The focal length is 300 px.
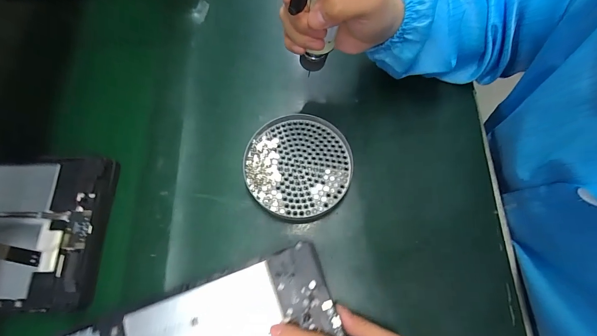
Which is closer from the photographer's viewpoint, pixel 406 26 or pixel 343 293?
pixel 406 26

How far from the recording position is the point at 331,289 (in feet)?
0.971

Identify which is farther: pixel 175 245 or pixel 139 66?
pixel 139 66

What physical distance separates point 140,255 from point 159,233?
26 millimetres

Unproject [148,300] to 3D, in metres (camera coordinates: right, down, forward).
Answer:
(-0.135, 0.119, 0.269)

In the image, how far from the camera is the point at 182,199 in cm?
32.1

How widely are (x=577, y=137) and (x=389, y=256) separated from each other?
7.08 inches

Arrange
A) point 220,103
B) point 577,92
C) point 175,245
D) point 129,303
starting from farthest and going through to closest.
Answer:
1. point 220,103
2. point 175,245
3. point 129,303
4. point 577,92

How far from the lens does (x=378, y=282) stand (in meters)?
0.297

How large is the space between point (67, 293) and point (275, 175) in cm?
22.1

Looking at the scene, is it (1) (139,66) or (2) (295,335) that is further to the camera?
(1) (139,66)

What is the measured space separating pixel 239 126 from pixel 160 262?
6.51 inches

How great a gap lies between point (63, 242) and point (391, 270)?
0.322 metres

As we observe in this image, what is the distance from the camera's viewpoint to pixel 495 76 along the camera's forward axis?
349 mm

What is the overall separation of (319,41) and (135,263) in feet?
0.884

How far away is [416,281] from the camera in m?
0.299

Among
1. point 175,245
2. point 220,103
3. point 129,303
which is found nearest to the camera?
point 129,303

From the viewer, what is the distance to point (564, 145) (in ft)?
0.766

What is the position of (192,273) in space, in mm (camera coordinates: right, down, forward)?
(-100, 100, 284)

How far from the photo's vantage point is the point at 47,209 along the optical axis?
29.9 centimetres

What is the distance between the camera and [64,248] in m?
0.287

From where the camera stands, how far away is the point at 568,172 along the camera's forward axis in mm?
227

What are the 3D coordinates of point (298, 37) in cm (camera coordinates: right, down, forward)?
(0.0, -10.9, 24.9)
